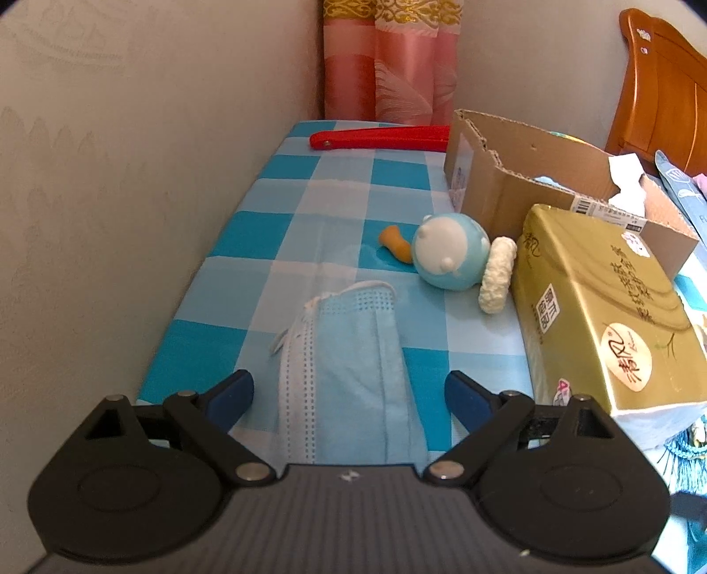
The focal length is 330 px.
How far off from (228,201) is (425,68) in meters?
0.36

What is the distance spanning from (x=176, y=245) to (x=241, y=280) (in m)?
0.05

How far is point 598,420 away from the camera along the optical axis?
0.226ft

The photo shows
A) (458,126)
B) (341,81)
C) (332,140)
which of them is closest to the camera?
(458,126)

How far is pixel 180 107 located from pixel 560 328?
241 millimetres

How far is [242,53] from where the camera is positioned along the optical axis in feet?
0.69

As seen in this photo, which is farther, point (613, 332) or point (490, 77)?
point (490, 77)

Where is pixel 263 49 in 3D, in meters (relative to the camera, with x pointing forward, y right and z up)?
(0.246, -0.084, 0.243)

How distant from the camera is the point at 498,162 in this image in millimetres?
171

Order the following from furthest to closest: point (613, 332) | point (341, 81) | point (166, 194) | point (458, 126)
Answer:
1. point (341, 81)
2. point (458, 126)
3. point (166, 194)
4. point (613, 332)

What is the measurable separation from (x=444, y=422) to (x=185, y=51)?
25.5 cm

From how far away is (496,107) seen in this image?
2.926 ft

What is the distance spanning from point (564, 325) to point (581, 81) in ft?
3.90

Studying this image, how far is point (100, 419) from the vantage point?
71 mm

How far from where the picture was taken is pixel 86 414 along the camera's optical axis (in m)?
0.11

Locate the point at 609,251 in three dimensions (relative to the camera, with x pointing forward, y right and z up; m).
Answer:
(0.137, 0.142, 0.025)

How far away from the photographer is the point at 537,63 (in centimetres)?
73.5

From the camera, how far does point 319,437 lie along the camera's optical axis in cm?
11.7

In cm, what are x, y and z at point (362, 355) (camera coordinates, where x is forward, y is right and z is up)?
(13.3, 0.5, -2.4)

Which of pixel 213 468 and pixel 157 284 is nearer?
pixel 213 468

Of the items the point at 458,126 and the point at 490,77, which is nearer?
the point at 458,126

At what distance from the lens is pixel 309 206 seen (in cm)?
26.1

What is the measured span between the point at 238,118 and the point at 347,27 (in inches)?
13.35
